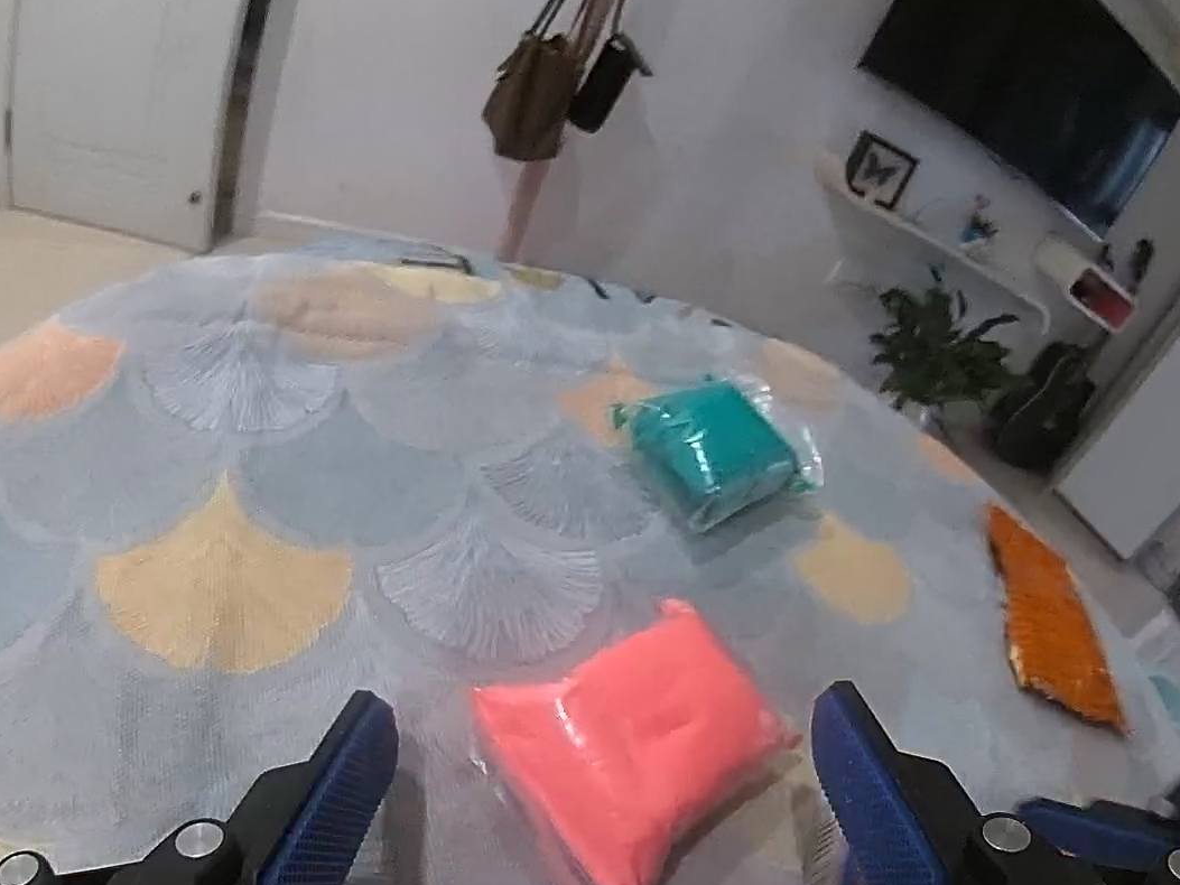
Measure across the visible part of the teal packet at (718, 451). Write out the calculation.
Actual size ≈ 4.4 cm
Endpoints: (690, 385), (744, 512)
Size in pixels = √((744 - 690)² + (512 - 385)²) = 138 px
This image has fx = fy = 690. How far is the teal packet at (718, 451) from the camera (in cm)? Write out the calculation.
Distance from the camera = focal length × actual size / size in pixels = 690 × 4.4 / 138 = 22.0 cm
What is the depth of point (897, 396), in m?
1.746
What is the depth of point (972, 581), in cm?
26.1
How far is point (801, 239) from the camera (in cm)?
165.9
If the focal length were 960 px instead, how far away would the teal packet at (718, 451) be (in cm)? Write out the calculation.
Distance from the camera = focal length × actual size / size in pixels = 960 × 4.4 / 138 = 30.6 cm
